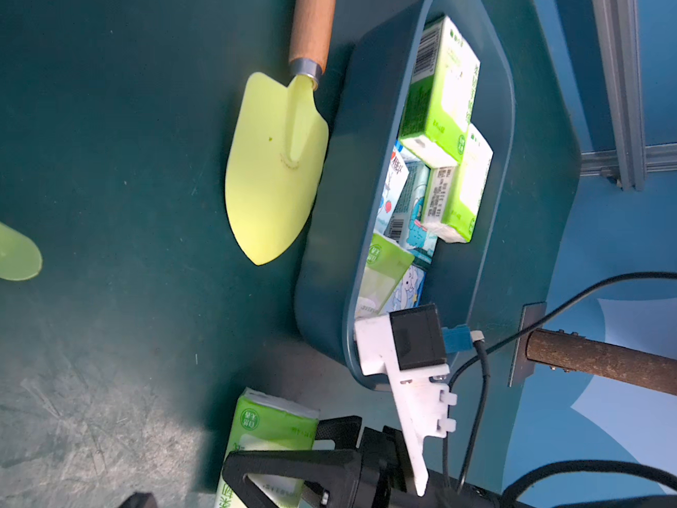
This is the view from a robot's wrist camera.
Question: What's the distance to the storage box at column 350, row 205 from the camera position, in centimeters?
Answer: In this image, the depth of the storage box at column 350, row 205 is roughly 22.2cm.

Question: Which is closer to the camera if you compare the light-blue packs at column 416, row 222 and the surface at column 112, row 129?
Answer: The light-blue packs at column 416, row 222 and the surface at column 112, row 129 differ in depth, and the closer of them is the surface at column 112, row 129.

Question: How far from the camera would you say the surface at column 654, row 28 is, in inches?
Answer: The surface at column 654, row 28 is at a depth of 22.0in.

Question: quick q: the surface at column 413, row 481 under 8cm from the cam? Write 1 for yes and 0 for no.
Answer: 0

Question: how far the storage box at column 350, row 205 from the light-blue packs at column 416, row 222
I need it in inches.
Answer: Between the storage box at column 350, row 205 and the light-blue packs at column 416, row 222, the distance is 4.0in.

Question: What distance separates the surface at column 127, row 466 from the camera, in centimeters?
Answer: From the lens, the surface at column 127, row 466 is about 16.7cm away.

